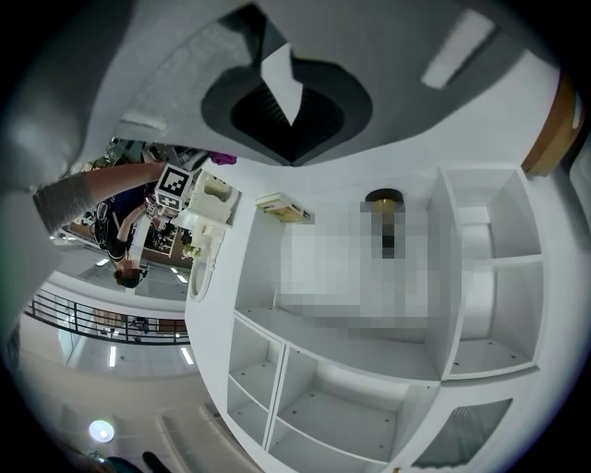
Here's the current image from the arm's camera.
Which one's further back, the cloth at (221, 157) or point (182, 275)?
Of the cloth at (221, 157) and point (182, 275), the more remote from the camera is point (182, 275).
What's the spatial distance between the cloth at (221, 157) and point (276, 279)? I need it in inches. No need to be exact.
A string stretched from the cloth at (221, 157) to point (276, 279) would measure 24 inches.
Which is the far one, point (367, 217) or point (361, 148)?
Between point (367, 217) and point (361, 148), the object deeper in the scene is point (367, 217).
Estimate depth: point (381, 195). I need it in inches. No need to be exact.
The camera's distance to point (381, 195) comes out to 15 inches.
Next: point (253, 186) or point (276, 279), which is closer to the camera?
Of point (253, 186) and point (276, 279), the lower depth value goes to point (253, 186).
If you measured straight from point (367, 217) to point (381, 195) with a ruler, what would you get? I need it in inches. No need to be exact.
Between point (367, 217) and point (381, 195), the distance is 7 inches.
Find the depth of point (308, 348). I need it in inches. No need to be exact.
In this image, the depth of point (308, 348) is roughly 12 inches.
